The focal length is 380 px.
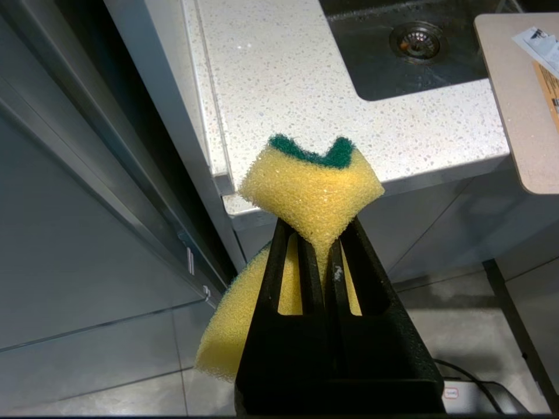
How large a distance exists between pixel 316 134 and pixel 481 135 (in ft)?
0.562

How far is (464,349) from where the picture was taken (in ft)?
3.627

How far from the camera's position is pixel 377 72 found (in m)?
0.718

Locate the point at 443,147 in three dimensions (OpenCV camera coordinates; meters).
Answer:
(0.169, -0.063, 0.383)

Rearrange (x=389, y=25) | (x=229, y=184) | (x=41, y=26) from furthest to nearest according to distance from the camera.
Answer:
(x=389, y=25) > (x=229, y=184) > (x=41, y=26)

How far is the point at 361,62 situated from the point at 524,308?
819 millimetres

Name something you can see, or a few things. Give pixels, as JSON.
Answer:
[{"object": "yellow-and-green sponge", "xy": [310, 185]}]

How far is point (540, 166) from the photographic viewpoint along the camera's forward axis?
368 millimetres

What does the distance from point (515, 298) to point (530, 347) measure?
0.487 ft

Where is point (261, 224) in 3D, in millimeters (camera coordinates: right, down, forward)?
(-19, 17, 423)

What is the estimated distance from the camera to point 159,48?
0.636 ft

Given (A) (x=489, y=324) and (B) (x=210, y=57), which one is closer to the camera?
(B) (x=210, y=57)

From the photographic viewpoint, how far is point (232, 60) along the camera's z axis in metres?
0.439

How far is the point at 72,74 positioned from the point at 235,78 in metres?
0.265

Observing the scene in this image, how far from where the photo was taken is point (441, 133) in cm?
39.0

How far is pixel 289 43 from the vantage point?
0.448m

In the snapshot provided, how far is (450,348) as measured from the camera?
1.108 metres

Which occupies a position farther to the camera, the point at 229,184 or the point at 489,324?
the point at 489,324
